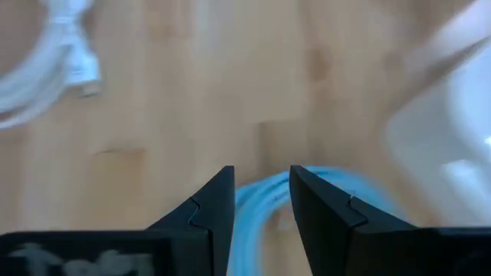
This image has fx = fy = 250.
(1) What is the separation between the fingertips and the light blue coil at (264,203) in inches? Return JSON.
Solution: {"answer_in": 2.8}
